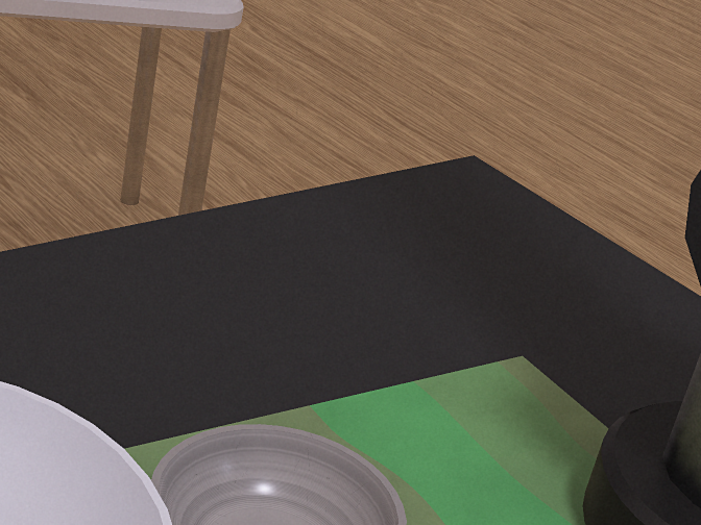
(1) Camera distance of pixel (362, 261) (cm)?
Solution: 72.4 centimetres
(2) Camera distance of pixel (35, 447) (cm)?
Solution: 49.3 centimetres
(3) Camera distance of pixel (342, 40) (cm)?
Solution: 291.5 centimetres
(4) Camera distance of pixel (267, 431) (cm)?
Solution: 53.8 centimetres
(5) Camera distance of pixel (56, 395) (cm)?
Solution: 57.6 centimetres
